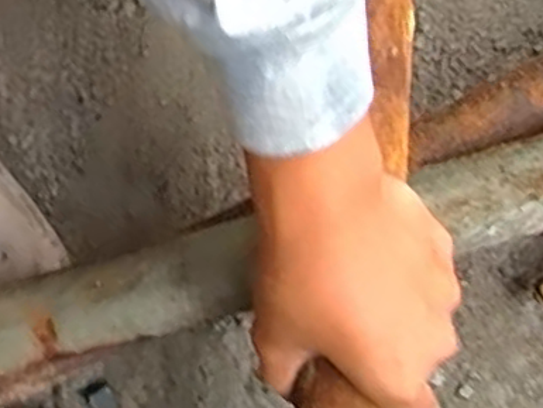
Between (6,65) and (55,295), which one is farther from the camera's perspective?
(6,65)

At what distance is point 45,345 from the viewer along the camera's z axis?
421 millimetres

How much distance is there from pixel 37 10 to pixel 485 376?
0.39 metres

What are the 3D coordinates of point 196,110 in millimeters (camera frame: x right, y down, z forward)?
(-50, -63, 559)

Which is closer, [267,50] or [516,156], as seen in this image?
[267,50]

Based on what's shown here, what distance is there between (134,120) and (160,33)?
0.209 feet

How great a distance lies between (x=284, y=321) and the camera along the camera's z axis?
33.0 cm

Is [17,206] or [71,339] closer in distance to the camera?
[71,339]

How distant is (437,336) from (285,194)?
0.10 metres

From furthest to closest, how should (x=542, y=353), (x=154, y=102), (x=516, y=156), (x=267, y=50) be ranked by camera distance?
(x=154, y=102)
(x=542, y=353)
(x=516, y=156)
(x=267, y=50)

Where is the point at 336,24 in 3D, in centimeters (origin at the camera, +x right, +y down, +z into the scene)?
(2.1, -5.7, 26.0)

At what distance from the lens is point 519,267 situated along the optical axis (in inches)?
20.56

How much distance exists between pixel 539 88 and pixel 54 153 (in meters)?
0.32

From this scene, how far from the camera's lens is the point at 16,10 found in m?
0.58

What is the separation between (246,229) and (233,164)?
14.6cm

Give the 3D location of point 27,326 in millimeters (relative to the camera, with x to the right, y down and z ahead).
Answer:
(-121, 61, 419)

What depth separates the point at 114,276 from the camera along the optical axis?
42.0 cm

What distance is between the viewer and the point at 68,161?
55.8cm

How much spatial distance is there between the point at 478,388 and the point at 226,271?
0.658 feet

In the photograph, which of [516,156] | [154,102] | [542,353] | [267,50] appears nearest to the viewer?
[267,50]

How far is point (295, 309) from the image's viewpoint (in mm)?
321

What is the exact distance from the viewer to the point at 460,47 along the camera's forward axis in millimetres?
557

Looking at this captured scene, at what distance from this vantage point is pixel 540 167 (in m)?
0.40
